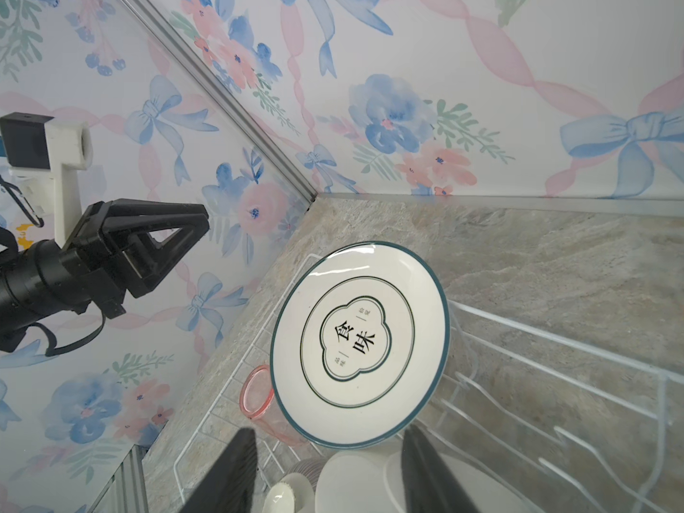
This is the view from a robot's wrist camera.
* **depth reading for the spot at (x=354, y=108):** 53.8 cm
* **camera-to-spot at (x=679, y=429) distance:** 25.3 cm
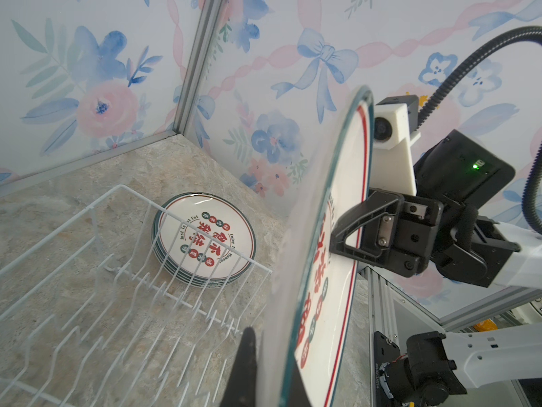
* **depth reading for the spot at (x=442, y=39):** 45.5 cm
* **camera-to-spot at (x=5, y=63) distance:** 29.4 cm
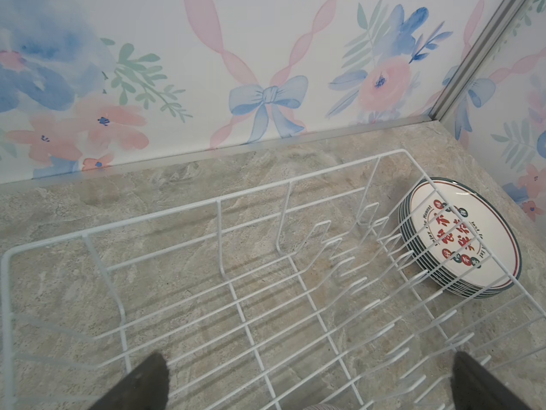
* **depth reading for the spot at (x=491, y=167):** 64.9 cm
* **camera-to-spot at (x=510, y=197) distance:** 57.5 cm
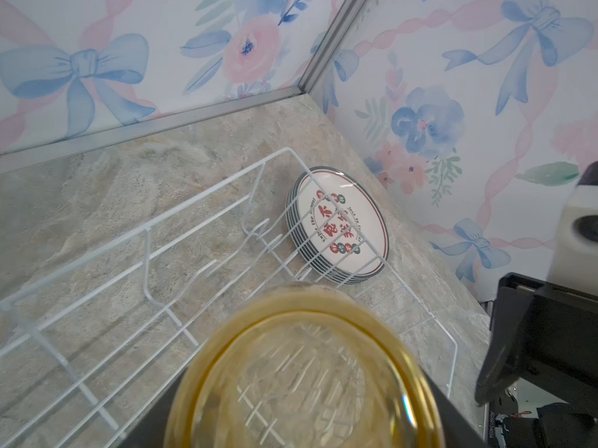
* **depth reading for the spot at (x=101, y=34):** 27.7 cm
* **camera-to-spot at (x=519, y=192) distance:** 55.2 cm
